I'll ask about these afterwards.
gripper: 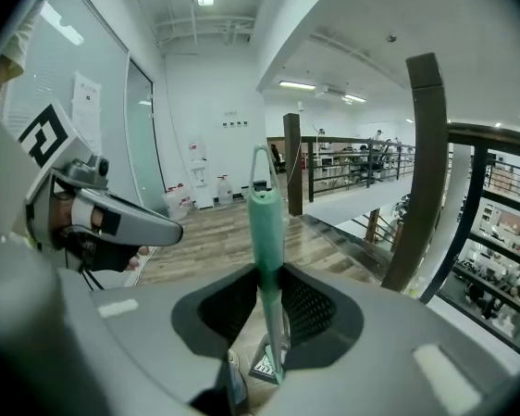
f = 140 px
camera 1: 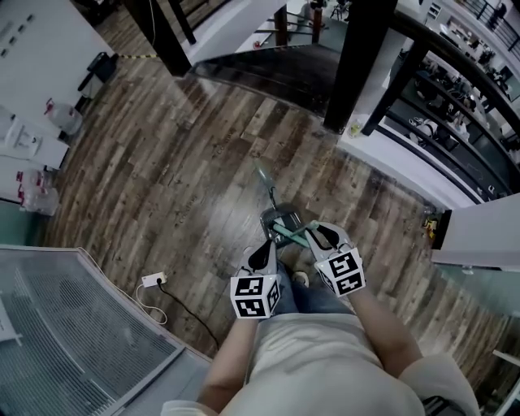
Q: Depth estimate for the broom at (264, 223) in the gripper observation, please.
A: 3.8 inches
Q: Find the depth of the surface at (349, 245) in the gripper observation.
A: 46.0 inches
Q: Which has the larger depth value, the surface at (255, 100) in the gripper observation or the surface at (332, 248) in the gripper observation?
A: the surface at (255, 100) in the gripper observation
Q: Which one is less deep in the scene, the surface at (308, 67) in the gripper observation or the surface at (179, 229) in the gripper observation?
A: the surface at (179, 229) in the gripper observation
